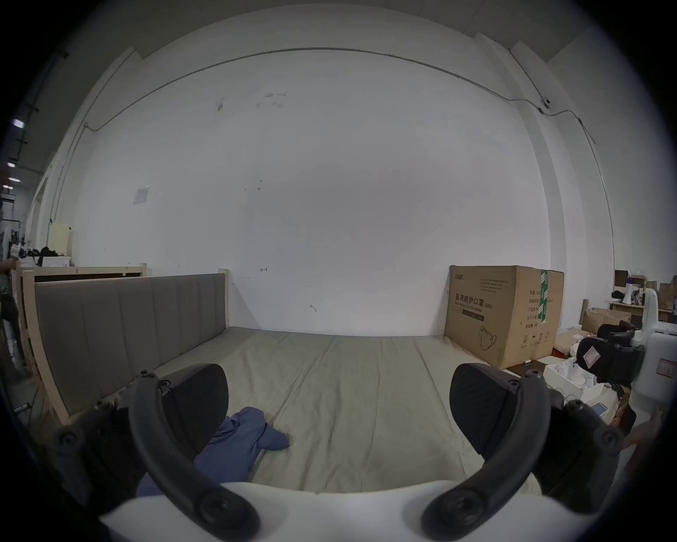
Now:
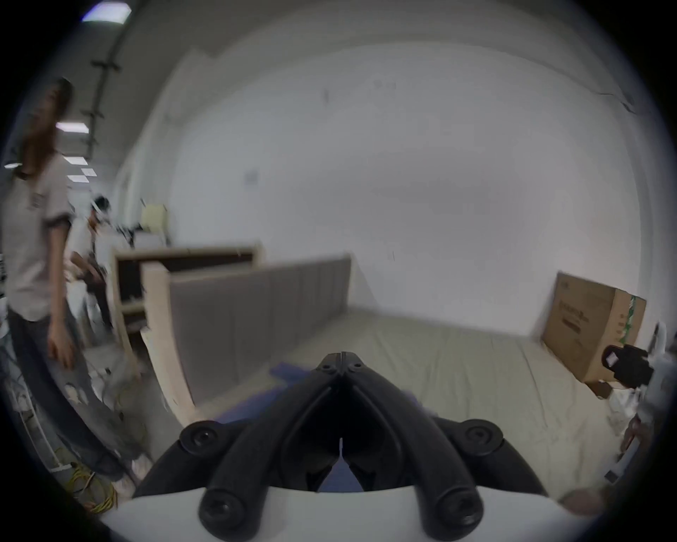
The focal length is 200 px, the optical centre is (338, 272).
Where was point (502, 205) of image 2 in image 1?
[380, 210]
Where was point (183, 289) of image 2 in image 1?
moved
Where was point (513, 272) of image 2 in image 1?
[397, 275]
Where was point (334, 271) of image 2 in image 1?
[200, 286]
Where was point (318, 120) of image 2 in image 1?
[209, 137]
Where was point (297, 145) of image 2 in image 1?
[186, 163]
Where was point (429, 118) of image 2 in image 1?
[311, 132]
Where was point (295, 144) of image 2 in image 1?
[185, 161]
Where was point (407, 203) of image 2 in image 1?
[279, 215]
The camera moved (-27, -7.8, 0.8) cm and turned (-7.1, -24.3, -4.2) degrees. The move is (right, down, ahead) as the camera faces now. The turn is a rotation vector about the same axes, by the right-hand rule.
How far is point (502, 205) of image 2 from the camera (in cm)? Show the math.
In image 1: (380, 210)
Lens distortion: too large to triangulate
Depth ≈ 96.3 cm
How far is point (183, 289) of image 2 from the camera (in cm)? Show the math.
In image 1: it moved, so can't triangulate
Depth ≈ 34.1 cm
